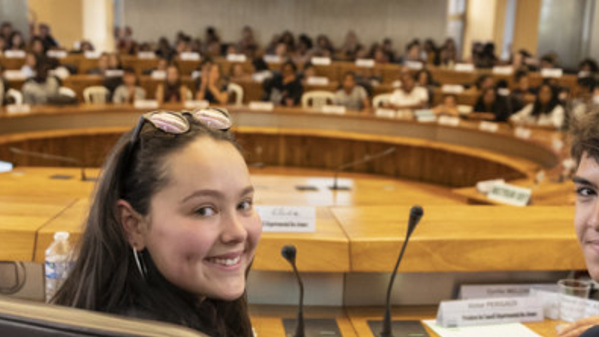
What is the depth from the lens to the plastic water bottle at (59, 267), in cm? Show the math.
Edges: (54, 233), (54, 297)
True size parallel to the image plane ≈ 16.7 cm
Size in pixels = 297 − 233 = 64 px
Focal length ≈ 800 px
Distance from the camera = focal length × true size / size in pixels = 800 × 16.7 / 64 = 208.8 cm
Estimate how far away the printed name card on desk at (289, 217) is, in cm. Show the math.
Edges: (259, 215), (316, 216)
True size parallel to the image plane ≈ 15.5 cm
Size in pixels = √((316 − 259)² + (216 − 215)²) = 57 px
Distance from the camera = focal length × true size / size in pixels = 800 × 15.5 / 57 = 217.5 cm
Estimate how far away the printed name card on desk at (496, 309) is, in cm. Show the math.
Edges: (436, 314), (544, 307)
True size parallel to the image plane ≈ 29.7 cm
Size in pixels = √((544 − 436)² + (314 − 307)²) = 108 px
Distance from the camera = focal length × true size / size in pixels = 800 × 29.7 / 108 = 220.0 cm
